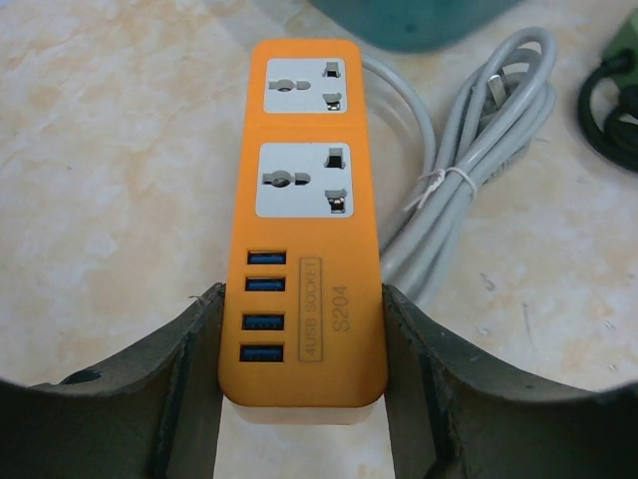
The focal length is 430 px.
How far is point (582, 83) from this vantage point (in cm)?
24.3

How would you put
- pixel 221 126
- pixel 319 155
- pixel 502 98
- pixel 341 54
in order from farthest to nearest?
pixel 221 126, pixel 502 98, pixel 341 54, pixel 319 155

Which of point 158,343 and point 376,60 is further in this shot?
point 376,60

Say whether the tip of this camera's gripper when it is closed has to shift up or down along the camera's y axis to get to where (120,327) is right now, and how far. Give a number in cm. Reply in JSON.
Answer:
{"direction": "down", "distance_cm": 3.0}

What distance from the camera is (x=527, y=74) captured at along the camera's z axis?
8.38 inches

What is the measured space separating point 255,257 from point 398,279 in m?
0.068

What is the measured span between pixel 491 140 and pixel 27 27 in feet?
1.193

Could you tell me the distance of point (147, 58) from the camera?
0.305m

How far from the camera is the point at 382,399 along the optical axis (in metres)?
0.205

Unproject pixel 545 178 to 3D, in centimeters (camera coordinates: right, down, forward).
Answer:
(12.3, -3.3, 23.7)

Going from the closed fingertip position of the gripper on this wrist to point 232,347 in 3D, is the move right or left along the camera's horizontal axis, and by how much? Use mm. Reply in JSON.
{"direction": "left", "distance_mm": 20}

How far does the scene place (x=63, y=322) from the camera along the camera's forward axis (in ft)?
0.787

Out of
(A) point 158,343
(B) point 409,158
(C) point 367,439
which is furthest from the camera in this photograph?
(B) point 409,158

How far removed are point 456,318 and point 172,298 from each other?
0.496 feet

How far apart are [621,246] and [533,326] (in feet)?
0.204

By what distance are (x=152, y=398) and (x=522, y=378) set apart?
0.204ft

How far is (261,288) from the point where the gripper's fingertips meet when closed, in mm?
22

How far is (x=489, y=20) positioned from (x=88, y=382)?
300 millimetres

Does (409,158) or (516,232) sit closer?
(516,232)

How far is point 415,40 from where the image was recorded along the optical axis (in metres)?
0.266

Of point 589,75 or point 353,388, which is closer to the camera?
point 353,388

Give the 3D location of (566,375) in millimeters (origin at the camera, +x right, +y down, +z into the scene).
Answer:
(115, 63, 202)

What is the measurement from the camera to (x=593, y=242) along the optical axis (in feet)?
0.728

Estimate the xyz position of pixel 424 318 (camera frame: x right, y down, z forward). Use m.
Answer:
(0.027, 0.020, 0.112)

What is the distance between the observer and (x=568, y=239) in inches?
8.81

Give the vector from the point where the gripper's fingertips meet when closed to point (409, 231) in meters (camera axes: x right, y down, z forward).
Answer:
(0.043, -0.023, 0.033)

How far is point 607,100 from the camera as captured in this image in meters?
0.249
